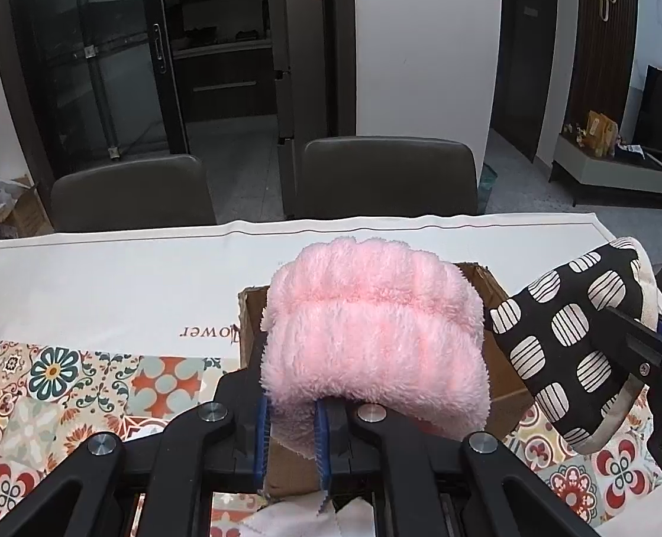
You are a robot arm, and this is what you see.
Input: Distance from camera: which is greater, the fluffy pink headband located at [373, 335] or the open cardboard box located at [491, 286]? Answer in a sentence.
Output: As for the fluffy pink headband located at [373, 335] and the open cardboard box located at [491, 286], the farther away is the open cardboard box.
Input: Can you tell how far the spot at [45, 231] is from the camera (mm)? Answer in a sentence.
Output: The distance from the camera to the spot at [45, 231] is 1445 mm.
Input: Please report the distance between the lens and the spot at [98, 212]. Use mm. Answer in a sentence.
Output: The distance between the camera and the spot at [98, 212] comes out to 638 mm.
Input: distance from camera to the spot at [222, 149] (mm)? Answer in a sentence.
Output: Along the camera's viewing axis, the spot at [222, 149] is 2738 mm out.
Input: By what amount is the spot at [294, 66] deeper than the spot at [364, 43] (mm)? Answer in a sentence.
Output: The spot at [294, 66] is more remote from the camera than the spot at [364, 43] by 240 mm.
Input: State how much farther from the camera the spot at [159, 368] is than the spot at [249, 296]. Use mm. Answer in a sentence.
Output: Depth-wise, the spot at [159, 368] exceeds the spot at [249, 296] by 102 mm.
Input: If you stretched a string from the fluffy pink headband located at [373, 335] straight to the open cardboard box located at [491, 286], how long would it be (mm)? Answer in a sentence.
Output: Measured in 3D, the distance from the fluffy pink headband located at [373, 335] to the open cardboard box located at [491, 286] is 278 mm.
